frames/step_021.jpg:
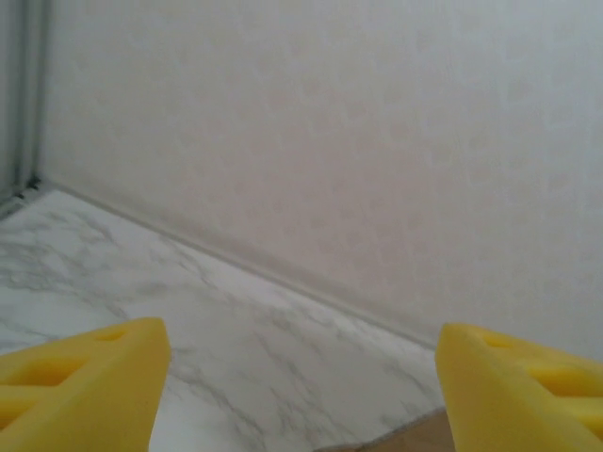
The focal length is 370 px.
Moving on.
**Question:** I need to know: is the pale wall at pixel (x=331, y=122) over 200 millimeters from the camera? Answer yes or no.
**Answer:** yes

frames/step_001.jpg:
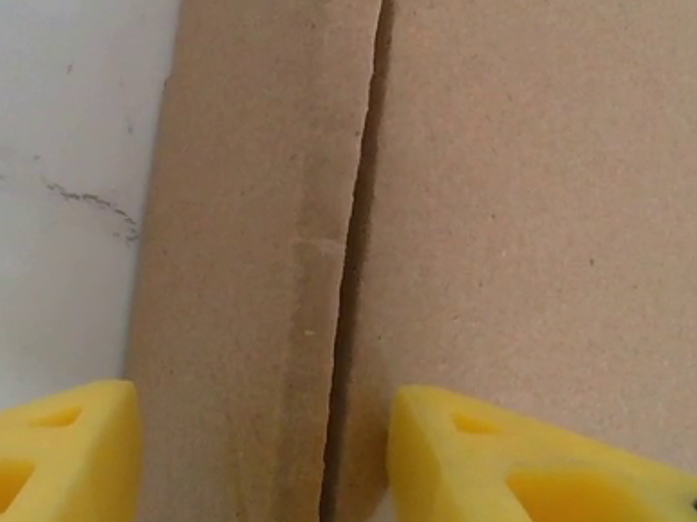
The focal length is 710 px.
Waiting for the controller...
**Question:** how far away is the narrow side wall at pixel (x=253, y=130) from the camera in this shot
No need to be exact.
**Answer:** About 97 millimeters from the camera.

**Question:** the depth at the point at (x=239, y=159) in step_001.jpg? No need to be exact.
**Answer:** Depth: 99 millimeters.

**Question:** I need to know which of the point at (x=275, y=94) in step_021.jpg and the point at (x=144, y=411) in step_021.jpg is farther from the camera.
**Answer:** It's the point at (x=275, y=94) in step_021.jpg.

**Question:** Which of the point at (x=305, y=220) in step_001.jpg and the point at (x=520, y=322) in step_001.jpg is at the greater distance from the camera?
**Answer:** The point at (x=520, y=322) in step_001.jpg is more distant.

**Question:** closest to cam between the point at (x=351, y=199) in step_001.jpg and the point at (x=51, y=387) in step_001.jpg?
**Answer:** The point at (x=351, y=199) in step_001.jpg is nearer.

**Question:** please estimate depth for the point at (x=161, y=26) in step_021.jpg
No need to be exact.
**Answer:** It's roughly 451 millimeters from the lens.

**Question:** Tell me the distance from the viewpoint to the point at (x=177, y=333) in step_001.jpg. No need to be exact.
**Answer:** Close to 105 millimeters.

